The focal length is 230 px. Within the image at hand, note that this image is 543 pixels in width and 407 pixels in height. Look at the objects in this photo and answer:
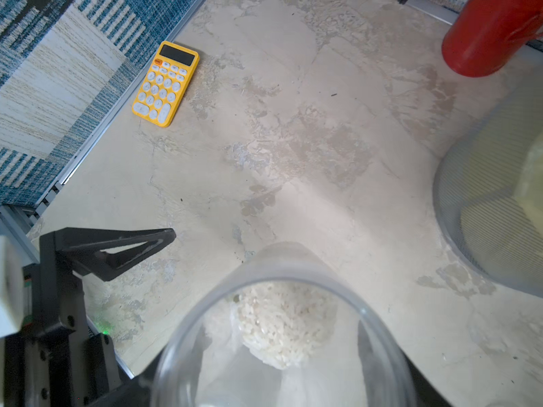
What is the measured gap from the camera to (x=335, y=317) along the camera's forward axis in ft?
0.29

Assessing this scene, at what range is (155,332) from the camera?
0.36 meters

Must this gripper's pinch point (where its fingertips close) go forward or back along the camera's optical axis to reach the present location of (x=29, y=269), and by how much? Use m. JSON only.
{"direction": "forward", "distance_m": 0.069}

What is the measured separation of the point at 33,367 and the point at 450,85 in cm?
51.9

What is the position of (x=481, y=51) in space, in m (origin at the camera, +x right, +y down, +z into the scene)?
(0.284, -0.191, 0.296)

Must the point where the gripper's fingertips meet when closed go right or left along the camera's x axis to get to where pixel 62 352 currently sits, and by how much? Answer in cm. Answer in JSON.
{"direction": "left", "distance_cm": 14.5}

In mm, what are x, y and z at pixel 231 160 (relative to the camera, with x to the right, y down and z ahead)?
(-66, -67, 386)

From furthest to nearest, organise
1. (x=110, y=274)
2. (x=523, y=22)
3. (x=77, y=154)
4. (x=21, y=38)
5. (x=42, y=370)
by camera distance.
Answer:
(x=77, y=154), (x=21, y=38), (x=523, y=22), (x=110, y=274), (x=42, y=370)

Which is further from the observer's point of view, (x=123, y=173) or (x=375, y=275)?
(x=123, y=173)

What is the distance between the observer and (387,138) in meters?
0.34

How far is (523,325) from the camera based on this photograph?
272 mm

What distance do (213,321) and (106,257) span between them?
0.19m

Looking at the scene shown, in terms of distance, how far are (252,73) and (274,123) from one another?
10.1cm

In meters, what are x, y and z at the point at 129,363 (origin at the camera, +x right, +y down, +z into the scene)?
(-0.220, 0.232, 0.366)

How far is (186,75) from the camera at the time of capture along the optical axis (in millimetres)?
413

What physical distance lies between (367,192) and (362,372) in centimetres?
29.8

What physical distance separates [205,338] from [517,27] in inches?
16.78

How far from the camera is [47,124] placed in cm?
44.6

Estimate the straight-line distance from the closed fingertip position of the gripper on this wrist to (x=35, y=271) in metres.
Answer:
0.18

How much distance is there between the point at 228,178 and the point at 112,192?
0.724 feet

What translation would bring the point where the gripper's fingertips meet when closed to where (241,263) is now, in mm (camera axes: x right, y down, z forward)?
(-49, 36, 259)

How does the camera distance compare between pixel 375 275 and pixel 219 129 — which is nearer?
pixel 375 275

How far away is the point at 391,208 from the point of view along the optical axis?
1.061 ft

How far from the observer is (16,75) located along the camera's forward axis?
377mm

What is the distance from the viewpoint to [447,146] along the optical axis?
0.32 meters

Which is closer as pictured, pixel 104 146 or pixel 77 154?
pixel 104 146

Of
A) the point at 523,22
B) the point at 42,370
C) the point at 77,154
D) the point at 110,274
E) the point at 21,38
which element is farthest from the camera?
the point at 77,154
